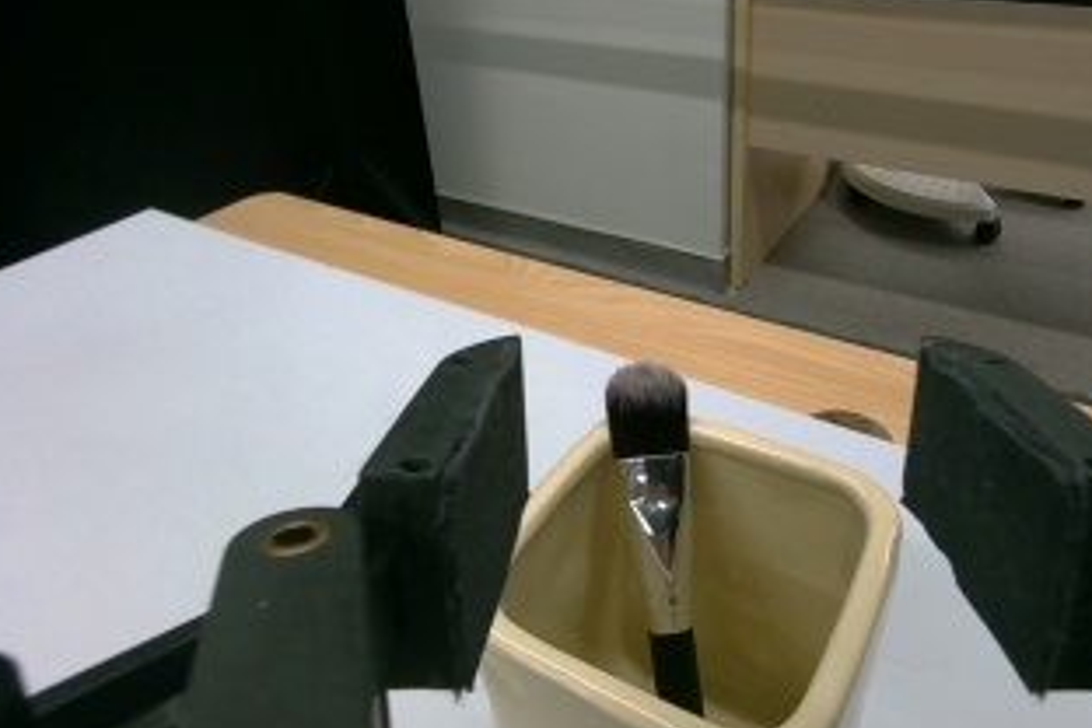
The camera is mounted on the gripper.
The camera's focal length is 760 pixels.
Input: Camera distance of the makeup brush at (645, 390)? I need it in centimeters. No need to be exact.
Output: About 19 cm from the camera.
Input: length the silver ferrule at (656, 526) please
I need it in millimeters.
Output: Maybe 46 mm.
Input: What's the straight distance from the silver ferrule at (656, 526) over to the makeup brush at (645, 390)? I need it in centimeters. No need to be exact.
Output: Looks like 3 cm.
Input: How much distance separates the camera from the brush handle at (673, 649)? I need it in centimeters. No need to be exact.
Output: Depth: 19 cm.
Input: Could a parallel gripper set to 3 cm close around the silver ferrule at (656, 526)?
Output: yes
